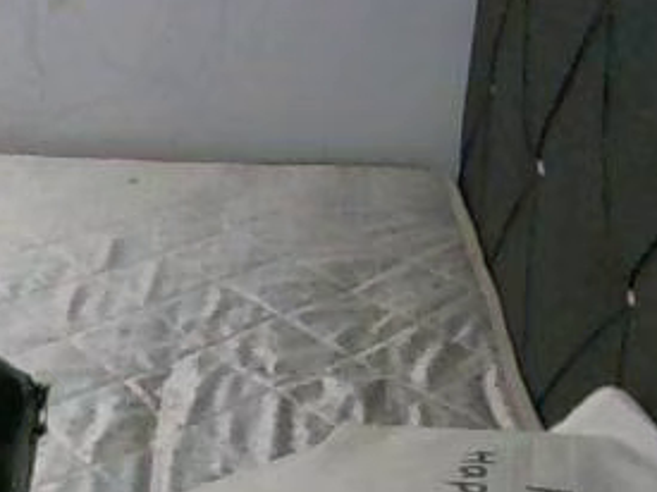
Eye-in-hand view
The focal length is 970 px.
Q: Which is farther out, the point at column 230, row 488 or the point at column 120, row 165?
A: The point at column 120, row 165
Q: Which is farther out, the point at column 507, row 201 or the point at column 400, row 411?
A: The point at column 507, row 201
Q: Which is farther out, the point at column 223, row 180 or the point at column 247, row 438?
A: The point at column 223, row 180
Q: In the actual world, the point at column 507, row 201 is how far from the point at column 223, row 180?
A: 407 mm
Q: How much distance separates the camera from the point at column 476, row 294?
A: 1006 mm
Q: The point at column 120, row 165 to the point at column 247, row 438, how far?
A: 599 mm
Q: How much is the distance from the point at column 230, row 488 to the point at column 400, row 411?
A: 293 mm
